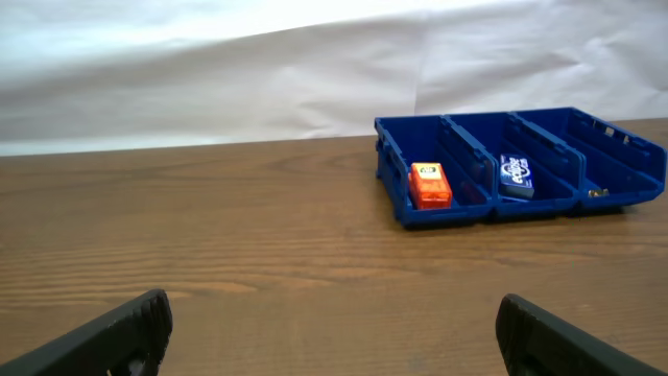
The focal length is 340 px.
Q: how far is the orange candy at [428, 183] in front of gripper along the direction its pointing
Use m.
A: Roughly 0.286m
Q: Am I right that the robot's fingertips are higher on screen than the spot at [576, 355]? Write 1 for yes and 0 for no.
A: 1
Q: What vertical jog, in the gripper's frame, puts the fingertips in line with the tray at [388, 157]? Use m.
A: Down: 0.081m
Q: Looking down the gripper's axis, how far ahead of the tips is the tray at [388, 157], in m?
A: Roughly 0.333m
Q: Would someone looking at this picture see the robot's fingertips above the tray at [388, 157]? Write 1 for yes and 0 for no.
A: 0
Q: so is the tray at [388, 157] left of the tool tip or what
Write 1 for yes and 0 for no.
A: 0
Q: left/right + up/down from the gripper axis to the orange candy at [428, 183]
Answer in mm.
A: Right: 98mm / down: 93mm
